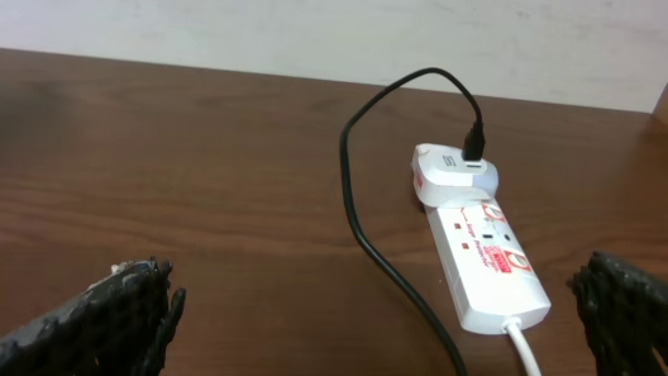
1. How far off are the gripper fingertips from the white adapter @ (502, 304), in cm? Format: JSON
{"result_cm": 21}
